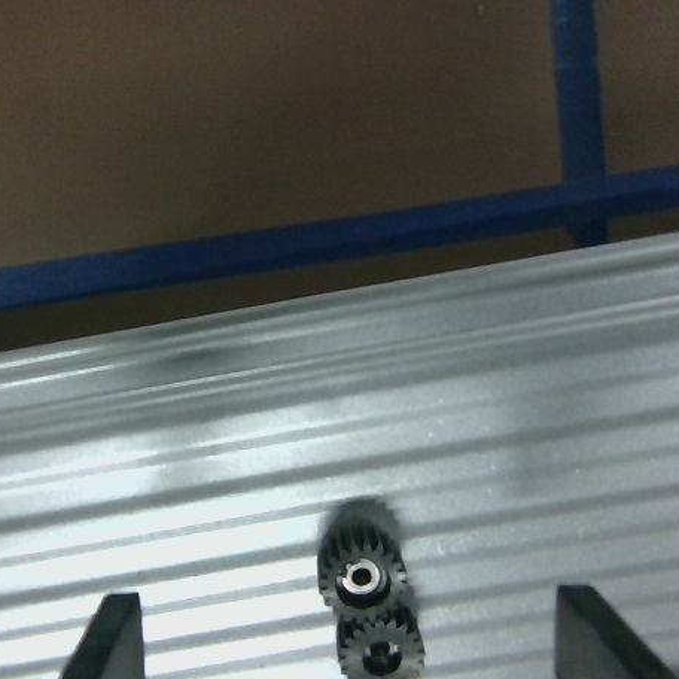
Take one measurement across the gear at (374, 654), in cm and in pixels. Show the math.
Real span ≈ 2.1 cm
Edge pixels: (339, 663), (422, 644)
Apparent span = √((422 - 339)² + (663 - 644)²) = 85 px
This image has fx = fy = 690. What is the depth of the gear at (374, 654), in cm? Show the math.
Depth = focal length · real span / apparent span = 690 · 2.1 / 85 = 17.0 cm
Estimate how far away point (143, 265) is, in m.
0.169
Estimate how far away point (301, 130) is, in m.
0.163
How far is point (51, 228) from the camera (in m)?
0.167
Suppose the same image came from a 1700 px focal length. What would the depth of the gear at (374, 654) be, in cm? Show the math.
Depth = focal length · real span / apparent span = 1700 · 2.1 / 85 = 42.0 cm
